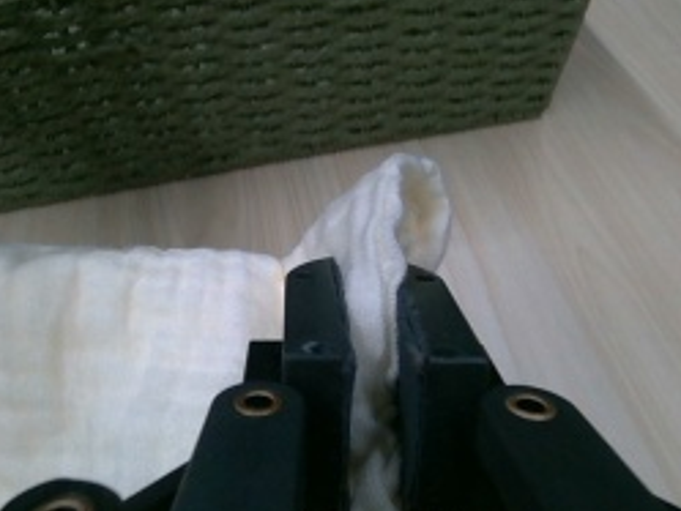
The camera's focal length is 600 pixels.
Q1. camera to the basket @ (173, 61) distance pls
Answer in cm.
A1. 25.8 centimeters

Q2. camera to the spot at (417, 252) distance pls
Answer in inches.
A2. 4.5 inches

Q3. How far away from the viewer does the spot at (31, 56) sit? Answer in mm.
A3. 238 millimeters

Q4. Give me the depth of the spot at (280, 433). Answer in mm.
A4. 62 millimeters

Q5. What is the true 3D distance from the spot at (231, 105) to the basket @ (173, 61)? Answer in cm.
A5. 3.7 centimeters

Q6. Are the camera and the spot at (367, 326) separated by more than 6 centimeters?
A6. yes

